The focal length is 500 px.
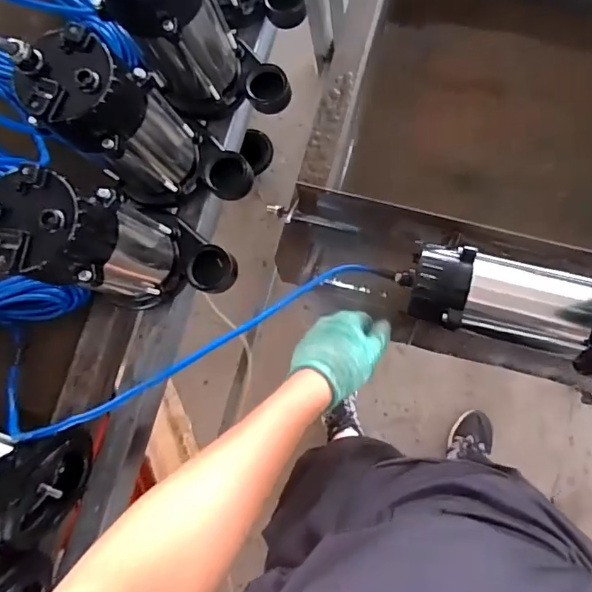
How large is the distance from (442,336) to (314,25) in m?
0.941

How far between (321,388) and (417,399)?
39.17 inches

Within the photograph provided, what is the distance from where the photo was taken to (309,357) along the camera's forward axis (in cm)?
50.7

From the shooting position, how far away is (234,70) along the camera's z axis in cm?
63.7

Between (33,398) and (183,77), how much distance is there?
432mm

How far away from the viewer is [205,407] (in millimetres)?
1453

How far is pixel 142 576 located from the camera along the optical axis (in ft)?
1.179

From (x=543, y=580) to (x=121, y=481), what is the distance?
49.6 cm

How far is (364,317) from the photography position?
569 millimetres

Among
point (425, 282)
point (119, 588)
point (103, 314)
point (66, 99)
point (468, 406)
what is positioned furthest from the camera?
point (468, 406)

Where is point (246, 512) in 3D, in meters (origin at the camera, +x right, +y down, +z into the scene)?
(-0.034, 0.168, 0.419)

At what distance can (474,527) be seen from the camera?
372mm

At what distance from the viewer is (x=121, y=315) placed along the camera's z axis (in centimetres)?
68.3

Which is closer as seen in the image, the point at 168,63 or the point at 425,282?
the point at 425,282

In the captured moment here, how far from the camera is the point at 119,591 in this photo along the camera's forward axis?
1.151 feet

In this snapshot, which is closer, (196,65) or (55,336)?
(196,65)

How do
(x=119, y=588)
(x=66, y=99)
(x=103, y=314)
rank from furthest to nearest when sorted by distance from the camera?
(x=103, y=314) > (x=66, y=99) > (x=119, y=588)

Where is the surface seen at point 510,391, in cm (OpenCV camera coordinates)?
(59.6, 26.0, 133.2)

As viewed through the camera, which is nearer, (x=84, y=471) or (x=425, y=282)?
(x=425, y=282)

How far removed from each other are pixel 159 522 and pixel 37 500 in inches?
11.56

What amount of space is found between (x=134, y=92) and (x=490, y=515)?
48.6cm

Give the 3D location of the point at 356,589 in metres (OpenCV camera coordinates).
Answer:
(0.040, 0.177, 0.320)

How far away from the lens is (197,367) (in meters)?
1.423
